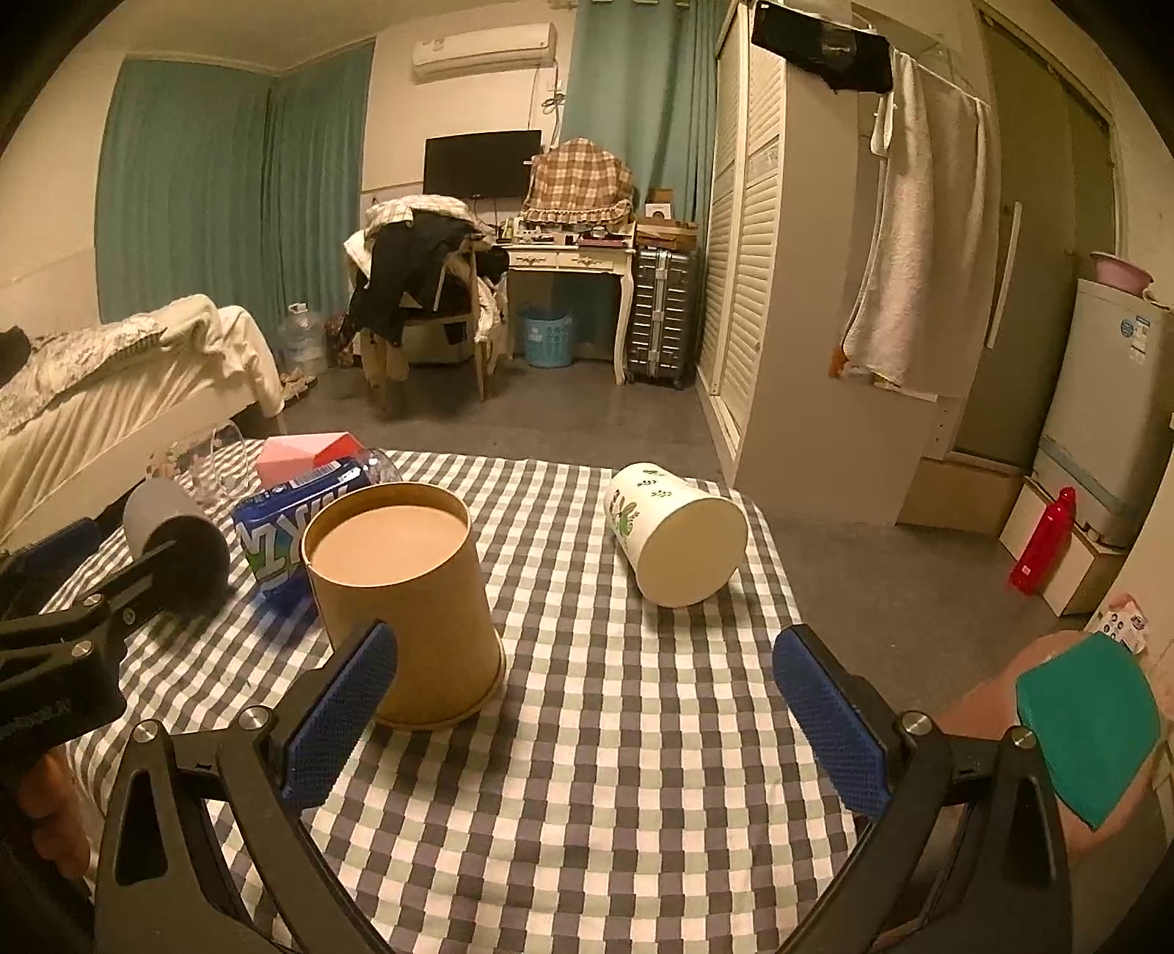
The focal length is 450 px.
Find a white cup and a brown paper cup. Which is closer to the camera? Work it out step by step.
White cup: at (682, 538), depth ≈ 24.4 cm
Brown paper cup: at (450, 657), depth ≈ 17.4 cm
Depths: 17.4 < 24.4
Answer: brown paper cup
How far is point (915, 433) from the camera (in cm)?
112.5
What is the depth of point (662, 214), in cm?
219.1
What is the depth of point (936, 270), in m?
0.834
